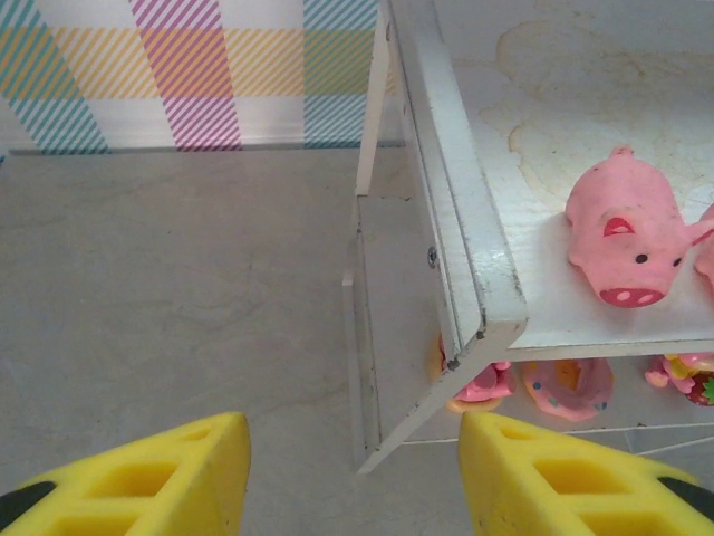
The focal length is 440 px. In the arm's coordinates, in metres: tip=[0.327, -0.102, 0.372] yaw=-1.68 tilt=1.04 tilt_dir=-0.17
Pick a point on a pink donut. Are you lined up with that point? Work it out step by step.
Pink donut: at (569, 386)
Spot straight below the gripper: (309, 525)
Error right in the picture ~ 0.165 m
Error up in the picture ~ 0.071 m
Picture right, in the arm's axes = (cos(yaw), sin(yaw)) = (cos(-1.68), sin(-1.68)) = (-0.109, -0.994)
Picture up, in the arm's axes = (-sin(yaw), cos(yaw)) = (0.994, -0.109)
Move = error right * picture right + error up * picture up = 0.165 * (-0.109, -0.994) + 0.071 * (0.994, -0.109) = (0.053, -0.172) m
Goal = tip + move = (0.327, -0.102) + (0.053, -0.172) = (0.380, -0.274) m
Length of the move = sqrt(0.053**2 + (-0.172)**2) = 0.180 m
Lined up (within 0.02 m)? 0.180 >= 0.02, so no
